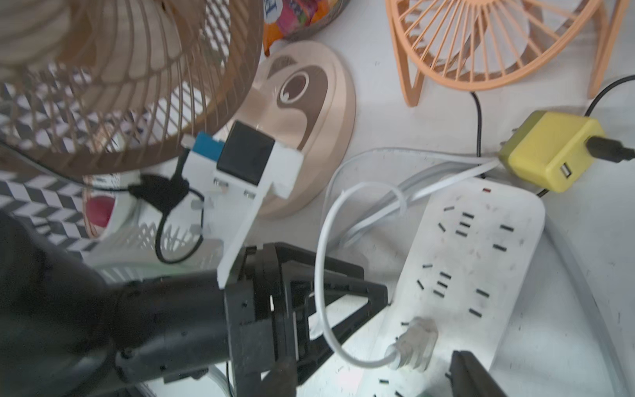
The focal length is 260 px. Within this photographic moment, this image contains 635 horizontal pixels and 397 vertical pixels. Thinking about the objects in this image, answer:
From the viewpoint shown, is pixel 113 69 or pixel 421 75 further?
pixel 421 75

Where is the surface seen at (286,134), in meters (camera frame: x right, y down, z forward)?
(-0.033, -0.067, 0.304)

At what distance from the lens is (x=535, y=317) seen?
0.513 ft

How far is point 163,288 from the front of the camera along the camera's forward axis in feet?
0.52

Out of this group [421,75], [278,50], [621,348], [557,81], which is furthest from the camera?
[278,50]

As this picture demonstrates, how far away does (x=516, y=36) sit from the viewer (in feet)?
0.51

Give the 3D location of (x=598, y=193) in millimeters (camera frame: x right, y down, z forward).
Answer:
(183, -3, 155)

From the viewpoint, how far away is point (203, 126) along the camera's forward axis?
235 millimetres

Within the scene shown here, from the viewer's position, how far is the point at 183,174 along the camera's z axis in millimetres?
162

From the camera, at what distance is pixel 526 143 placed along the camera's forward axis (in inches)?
6.43

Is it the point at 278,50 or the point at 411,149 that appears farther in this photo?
the point at 278,50

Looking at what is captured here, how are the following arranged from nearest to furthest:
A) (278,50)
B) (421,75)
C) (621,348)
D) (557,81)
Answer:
(621,348) → (557,81) → (421,75) → (278,50)

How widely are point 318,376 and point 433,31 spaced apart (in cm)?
27.2

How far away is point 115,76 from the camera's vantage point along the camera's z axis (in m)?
0.21

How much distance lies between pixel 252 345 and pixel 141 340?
61mm

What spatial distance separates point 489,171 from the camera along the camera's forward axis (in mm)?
190

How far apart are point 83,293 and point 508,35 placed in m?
0.27

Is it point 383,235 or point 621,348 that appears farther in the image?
point 383,235

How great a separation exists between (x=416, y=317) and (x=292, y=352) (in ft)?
0.29

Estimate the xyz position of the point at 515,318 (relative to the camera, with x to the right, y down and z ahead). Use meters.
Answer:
(0.133, 0.075, 0.162)

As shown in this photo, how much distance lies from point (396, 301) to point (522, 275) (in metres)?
0.08

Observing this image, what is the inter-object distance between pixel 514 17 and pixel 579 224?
12.9 centimetres

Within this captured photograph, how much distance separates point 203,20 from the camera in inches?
8.59
